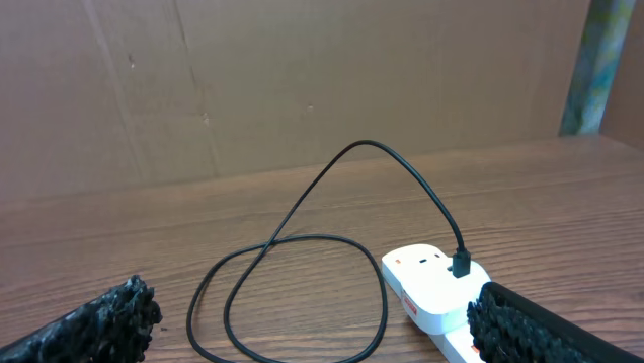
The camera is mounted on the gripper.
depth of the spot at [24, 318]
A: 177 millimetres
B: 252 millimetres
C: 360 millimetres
C: 360 millimetres
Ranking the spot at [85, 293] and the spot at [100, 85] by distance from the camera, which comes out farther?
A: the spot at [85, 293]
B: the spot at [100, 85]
B: the spot at [100, 85]
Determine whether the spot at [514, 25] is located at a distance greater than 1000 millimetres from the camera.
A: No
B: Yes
A: No
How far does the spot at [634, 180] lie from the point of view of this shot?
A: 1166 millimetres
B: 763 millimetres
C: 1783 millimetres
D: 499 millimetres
D: 499 millimetres
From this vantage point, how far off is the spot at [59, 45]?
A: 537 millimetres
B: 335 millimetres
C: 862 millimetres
A: 537 millimetres
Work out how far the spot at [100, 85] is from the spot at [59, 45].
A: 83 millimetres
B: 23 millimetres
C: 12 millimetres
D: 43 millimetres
A: 83 millimetres
